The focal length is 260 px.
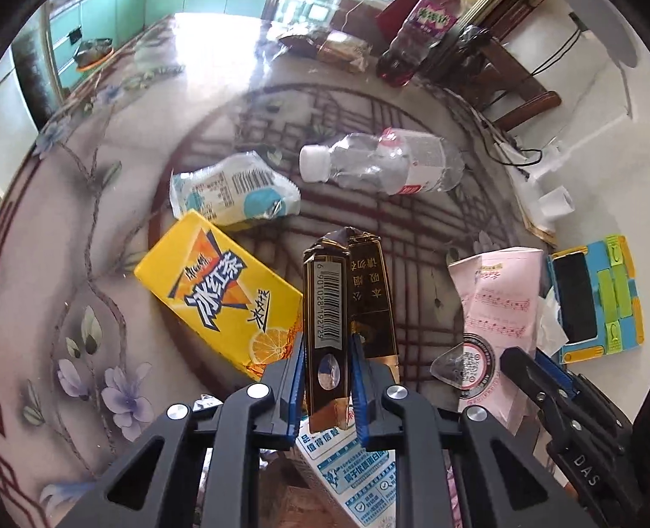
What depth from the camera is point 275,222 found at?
0.205 meters

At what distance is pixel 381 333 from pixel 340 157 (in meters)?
0.158

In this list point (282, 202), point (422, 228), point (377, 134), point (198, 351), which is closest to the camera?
point (198, 351)

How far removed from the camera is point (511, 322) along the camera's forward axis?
12.6cm

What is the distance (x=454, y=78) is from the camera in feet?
2.162

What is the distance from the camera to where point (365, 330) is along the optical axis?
0.393 feet

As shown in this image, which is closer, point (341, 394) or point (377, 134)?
point (341, 394)

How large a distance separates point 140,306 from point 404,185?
24.0cm

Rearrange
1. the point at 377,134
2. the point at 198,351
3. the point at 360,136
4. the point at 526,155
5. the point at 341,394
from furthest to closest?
the point at 526,155, the point at 377,134, the point at 360,136, the point at 198,351, the point at 341,394

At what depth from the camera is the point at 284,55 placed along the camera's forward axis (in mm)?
301

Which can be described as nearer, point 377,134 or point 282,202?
point 282,202

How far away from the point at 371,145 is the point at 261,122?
0.376 ft

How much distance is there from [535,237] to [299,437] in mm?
509

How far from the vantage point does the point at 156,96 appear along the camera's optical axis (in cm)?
20.7

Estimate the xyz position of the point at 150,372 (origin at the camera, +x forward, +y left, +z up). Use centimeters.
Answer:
(13.7, 11.8, -7.1)

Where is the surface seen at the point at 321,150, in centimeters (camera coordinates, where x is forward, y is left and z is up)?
(20.9, 0.3, 9.6)

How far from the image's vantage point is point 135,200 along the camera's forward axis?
0.169 m

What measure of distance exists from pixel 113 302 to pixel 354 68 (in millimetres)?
424

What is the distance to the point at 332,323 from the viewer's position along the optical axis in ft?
0.320

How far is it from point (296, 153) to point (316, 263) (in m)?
0.173

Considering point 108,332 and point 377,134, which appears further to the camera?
point 377,134

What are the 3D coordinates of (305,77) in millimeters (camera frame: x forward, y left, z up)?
(292, 28, 255)

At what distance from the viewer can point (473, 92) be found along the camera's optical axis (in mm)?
601
